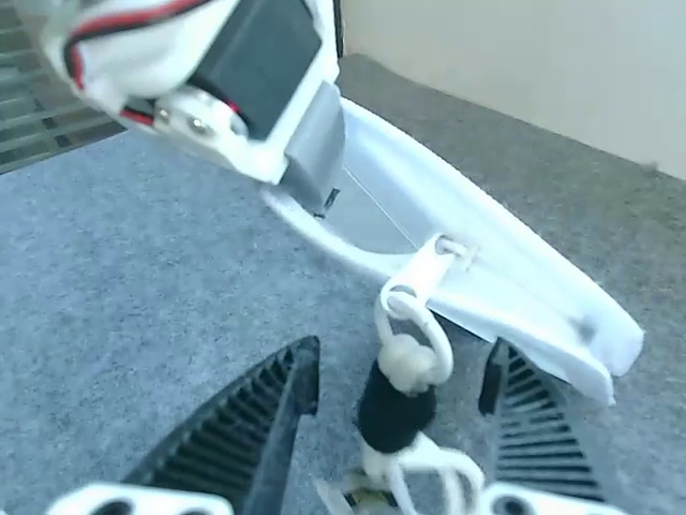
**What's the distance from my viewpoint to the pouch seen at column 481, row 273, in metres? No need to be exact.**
about 0.12 metres

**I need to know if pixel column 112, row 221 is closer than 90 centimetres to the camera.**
yes

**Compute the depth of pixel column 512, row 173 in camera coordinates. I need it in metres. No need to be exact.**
about 0.44 metres

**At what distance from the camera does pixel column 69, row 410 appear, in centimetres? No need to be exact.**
about 28 centimetres

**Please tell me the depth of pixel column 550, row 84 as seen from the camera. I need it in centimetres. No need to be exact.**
about 48 centimetres

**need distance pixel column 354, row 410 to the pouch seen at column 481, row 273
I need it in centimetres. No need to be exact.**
about 18 centimetres

